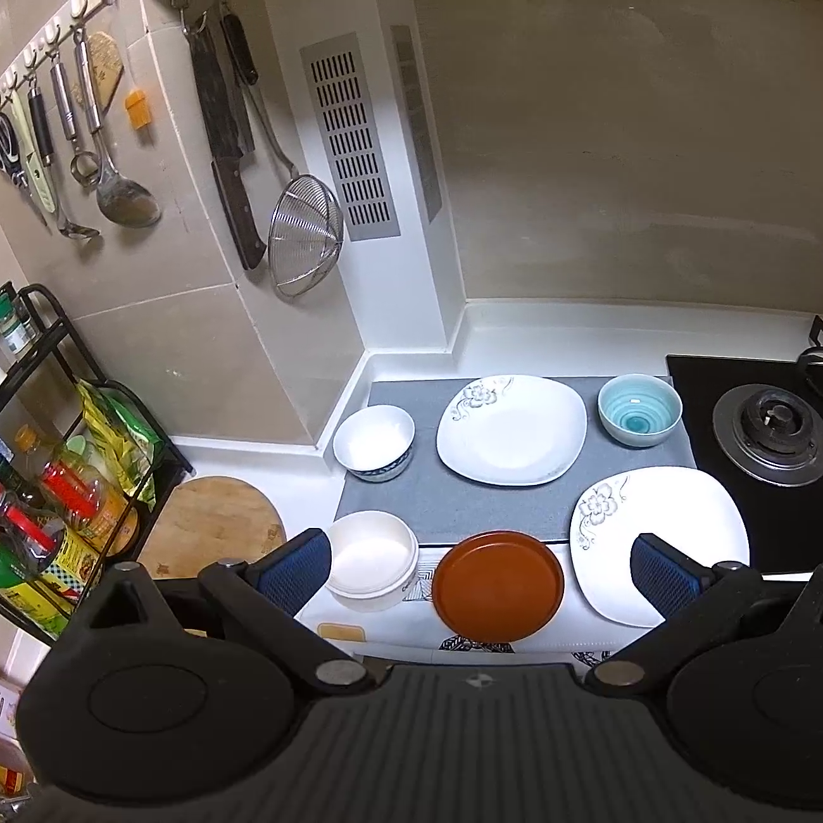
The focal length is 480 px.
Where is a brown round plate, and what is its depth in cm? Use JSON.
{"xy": [498, 587], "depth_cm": 51.5}
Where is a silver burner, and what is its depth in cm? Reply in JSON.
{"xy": [790, 455], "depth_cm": 57.3}
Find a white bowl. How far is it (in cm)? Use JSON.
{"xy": [371, 444], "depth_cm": 65.8}
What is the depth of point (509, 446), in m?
0.663
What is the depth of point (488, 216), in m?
0.729
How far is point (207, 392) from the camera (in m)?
0.594
